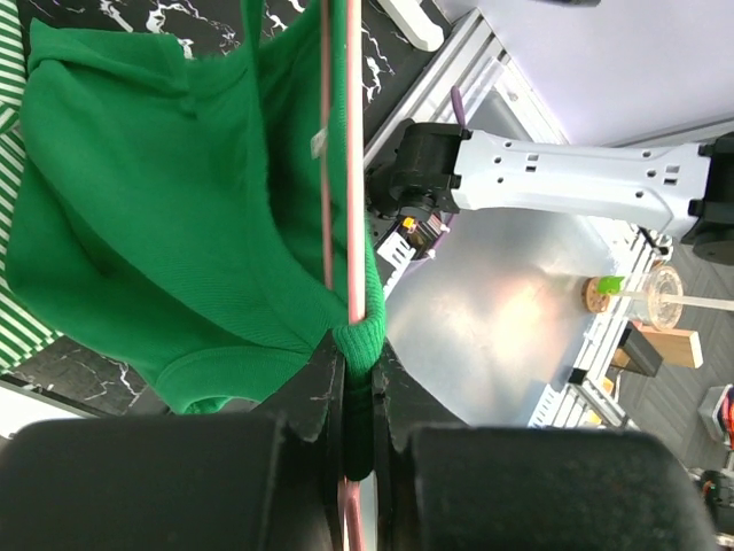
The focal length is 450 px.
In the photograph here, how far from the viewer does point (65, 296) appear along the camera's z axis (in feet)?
1.112

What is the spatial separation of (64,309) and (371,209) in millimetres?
323

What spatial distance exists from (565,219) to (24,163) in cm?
71.5

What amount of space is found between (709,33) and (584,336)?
461mm

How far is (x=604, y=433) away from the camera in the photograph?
1.34 inches

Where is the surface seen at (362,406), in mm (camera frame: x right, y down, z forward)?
(-1, 32, 114)

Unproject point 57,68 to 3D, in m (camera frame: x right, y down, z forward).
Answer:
(-0.250, -0.170, 0.356)

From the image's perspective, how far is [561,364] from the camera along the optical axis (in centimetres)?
73.7

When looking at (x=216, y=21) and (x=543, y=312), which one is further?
(x=543, y=312)

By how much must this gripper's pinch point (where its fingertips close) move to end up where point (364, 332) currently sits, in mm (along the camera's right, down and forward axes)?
(1, -6, -36)

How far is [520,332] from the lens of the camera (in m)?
0.686

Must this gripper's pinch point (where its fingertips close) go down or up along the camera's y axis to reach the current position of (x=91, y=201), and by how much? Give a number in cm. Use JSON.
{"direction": "up", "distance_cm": 7.7}

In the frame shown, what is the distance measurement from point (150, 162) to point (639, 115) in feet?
2.106

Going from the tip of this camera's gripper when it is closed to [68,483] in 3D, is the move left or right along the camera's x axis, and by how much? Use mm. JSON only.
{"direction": "left", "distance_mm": 19}

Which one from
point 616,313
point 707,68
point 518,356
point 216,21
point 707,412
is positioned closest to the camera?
point 216,21

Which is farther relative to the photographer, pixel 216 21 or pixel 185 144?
pixel 216 21

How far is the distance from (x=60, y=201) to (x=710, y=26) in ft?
2.267

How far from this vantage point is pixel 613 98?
63.4 centimetres

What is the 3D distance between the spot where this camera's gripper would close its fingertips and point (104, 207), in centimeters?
27.0

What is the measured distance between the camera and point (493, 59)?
2.119ft

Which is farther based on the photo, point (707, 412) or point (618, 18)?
point (707, 412)

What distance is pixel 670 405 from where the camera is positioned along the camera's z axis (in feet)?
8.220

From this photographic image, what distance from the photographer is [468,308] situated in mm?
631

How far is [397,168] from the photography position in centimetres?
44.2

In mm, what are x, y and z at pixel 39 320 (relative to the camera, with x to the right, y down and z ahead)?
(-281, 35, 377)

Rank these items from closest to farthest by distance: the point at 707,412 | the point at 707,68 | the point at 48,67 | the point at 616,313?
the point at 48,67
the point at 707,68
the point at 616,313
the point at 707,412

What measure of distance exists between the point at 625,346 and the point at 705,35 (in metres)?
1.481
